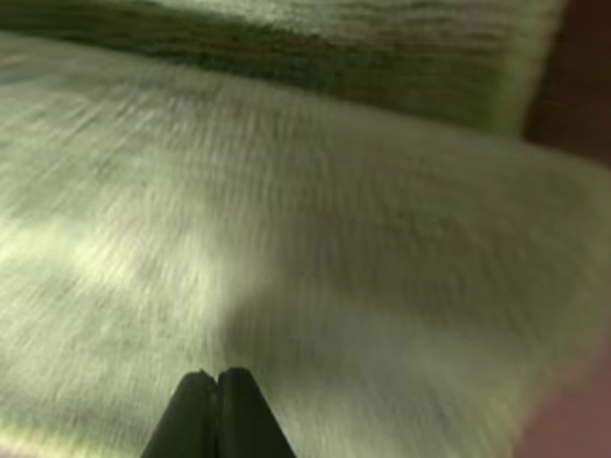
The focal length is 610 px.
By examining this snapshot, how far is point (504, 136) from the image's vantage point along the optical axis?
9.0 centimetres

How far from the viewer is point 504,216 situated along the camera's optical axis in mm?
93

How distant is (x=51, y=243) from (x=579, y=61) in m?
0.084

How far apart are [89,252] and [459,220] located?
0.195 feet

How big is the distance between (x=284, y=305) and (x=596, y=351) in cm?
5.3

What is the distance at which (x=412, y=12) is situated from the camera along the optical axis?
82 millimetres

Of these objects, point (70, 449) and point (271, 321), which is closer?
point (271, 321)

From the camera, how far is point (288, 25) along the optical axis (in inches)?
3.28

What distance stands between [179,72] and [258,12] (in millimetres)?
14

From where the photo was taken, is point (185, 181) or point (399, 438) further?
point (399, 438)

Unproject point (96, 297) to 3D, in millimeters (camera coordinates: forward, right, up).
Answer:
(106, -37, -12)

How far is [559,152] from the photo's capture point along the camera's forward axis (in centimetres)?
9.3

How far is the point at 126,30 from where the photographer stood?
8.5cm

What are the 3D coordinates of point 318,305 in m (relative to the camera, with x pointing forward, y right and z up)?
(0.101, 0.002, -0.012)

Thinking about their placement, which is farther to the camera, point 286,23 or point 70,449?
point 70,449

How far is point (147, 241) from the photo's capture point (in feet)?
0.324

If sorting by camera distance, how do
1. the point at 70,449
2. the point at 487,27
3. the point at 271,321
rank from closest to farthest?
1. the point at 487,27
2. the point at 271,321
3. the point at 70,449

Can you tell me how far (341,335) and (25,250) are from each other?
56mm

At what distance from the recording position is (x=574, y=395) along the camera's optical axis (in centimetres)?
11.8

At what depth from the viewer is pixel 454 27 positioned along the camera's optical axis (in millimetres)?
82

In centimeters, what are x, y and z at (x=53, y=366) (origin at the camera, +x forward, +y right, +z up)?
(11.6, -5.0, -2.7)

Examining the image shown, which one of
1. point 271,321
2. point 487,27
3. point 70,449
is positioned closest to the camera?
point 487,27
